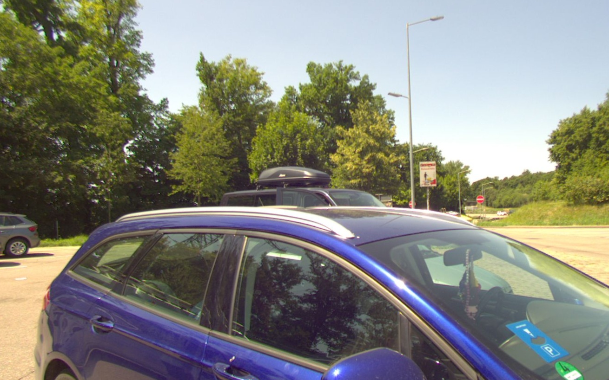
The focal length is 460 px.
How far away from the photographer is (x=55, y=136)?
27.8 meters

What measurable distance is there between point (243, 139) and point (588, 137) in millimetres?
34368

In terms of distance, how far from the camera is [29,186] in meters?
30.2

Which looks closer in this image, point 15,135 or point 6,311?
point 6,311

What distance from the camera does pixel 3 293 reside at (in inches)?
361

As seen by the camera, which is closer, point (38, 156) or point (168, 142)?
point (38, 156)

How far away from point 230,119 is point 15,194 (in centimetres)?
2064

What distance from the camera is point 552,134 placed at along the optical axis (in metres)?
47.8

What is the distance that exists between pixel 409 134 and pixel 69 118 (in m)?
19.7

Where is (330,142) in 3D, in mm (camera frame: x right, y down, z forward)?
(4082, -6873, 69679)

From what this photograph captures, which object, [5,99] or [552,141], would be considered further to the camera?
[552,141]

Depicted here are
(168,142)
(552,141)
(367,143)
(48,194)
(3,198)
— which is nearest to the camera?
(367,143)

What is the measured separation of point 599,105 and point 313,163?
33257 mm

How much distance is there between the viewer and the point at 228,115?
4596 centimetres

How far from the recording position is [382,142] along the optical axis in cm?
2448

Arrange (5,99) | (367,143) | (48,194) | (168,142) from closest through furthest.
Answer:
(367,143)
(5,99)
(48,194)
(168,142)

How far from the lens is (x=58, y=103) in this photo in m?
28.0

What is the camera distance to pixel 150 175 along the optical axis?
140 ft

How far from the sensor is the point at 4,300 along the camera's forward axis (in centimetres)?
846

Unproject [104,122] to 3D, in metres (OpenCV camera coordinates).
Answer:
(-10.84, -3.54, 26.41)

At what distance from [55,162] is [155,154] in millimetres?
11903

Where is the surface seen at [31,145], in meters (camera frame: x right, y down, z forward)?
(-15.91, -2.53, 28.75)

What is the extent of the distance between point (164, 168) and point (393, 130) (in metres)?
21.5
